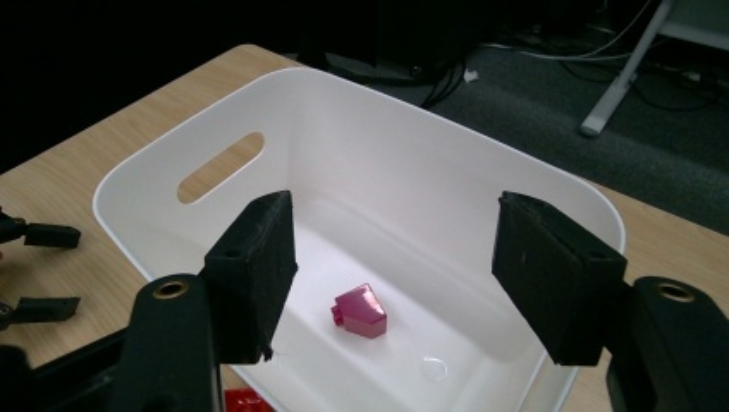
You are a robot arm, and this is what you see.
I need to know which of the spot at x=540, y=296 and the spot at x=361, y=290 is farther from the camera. It's the spot at x=361, y=290.
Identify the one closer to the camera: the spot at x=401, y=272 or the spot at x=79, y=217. Going with the spot at x=401, y=272.
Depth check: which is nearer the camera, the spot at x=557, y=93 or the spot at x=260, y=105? Pretty sure it's the spot at x=260, y=105.
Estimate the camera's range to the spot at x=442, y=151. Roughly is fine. It's about 25 cm away.
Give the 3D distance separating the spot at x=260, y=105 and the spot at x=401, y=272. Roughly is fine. Roughly 18 cm in a straight line.
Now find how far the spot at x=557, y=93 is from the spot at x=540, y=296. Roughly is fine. Roughly 179 cm.
